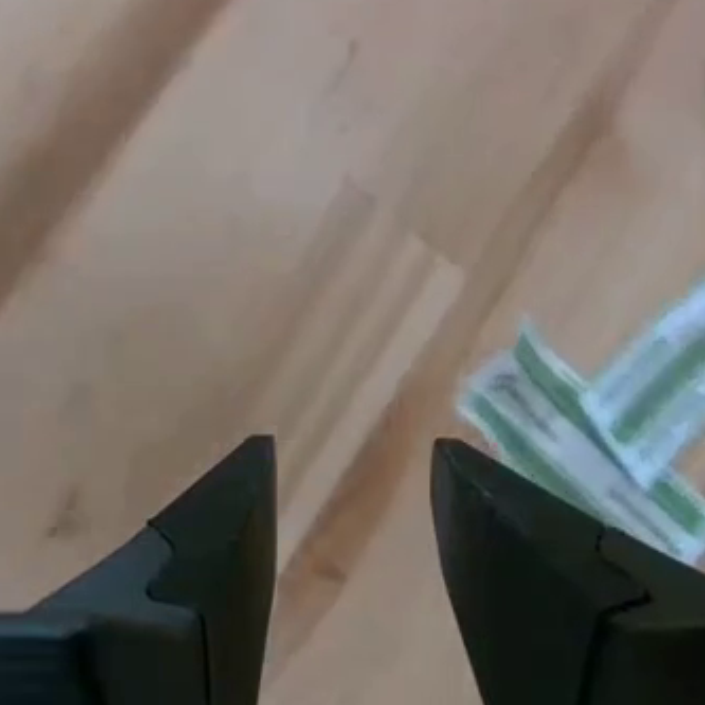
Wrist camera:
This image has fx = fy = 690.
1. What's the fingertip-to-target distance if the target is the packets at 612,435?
Estimated at 10.4cm.
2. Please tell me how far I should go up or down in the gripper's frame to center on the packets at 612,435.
Shift 2.7cm down.
